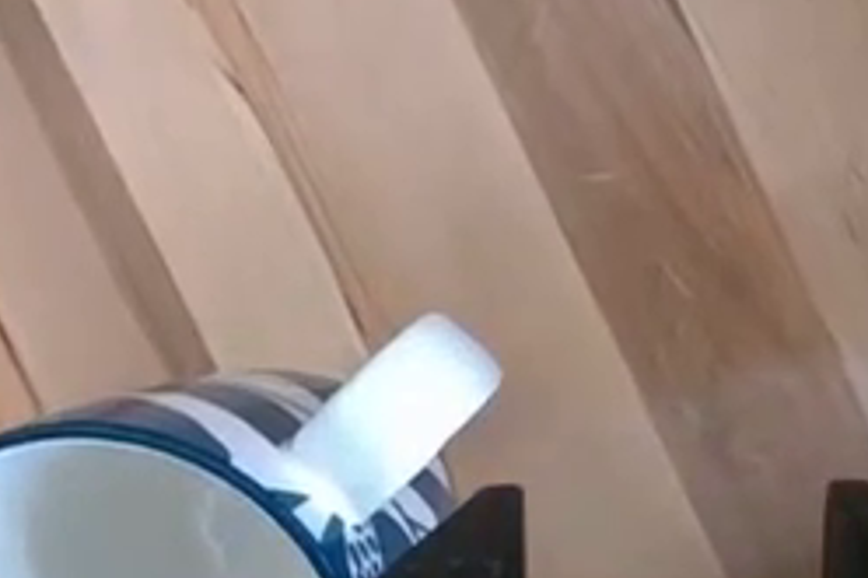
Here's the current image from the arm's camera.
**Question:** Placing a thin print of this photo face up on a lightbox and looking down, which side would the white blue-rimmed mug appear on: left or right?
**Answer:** Left

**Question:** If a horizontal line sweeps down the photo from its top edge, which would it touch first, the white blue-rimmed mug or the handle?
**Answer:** The handle

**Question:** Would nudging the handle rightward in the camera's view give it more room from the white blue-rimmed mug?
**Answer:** Yes

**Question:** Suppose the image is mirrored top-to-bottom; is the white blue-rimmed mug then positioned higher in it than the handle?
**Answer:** Yes

